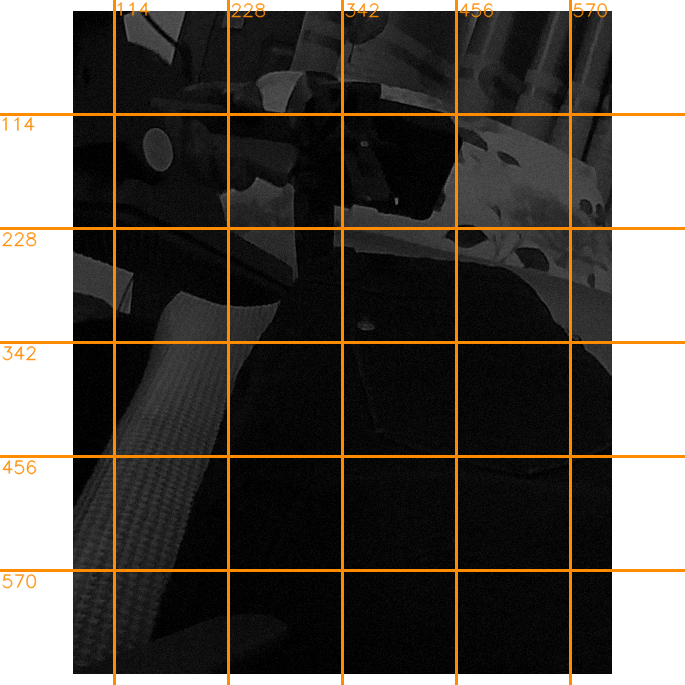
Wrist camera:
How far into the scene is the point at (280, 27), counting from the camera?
From where the picture was taken, the point at (280, 27) is about 120.1 cm away.
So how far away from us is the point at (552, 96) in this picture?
The camera sees the point at (552, 96) at a depth of 112.1 cm.
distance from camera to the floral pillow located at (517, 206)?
The z-distance from the camera to the floral pillow located at (517, 206) is 86.0 cm.
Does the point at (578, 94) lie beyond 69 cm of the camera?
Yes
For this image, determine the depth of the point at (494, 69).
The point at (494, 69) sits 111.1 cm from the camera.
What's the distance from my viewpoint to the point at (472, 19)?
The estimated depth of the point at (472, 19) from the camera is 110.6 cm.
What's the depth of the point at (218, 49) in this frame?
The point at (218, 49) sits 120.8 cm from the camera.
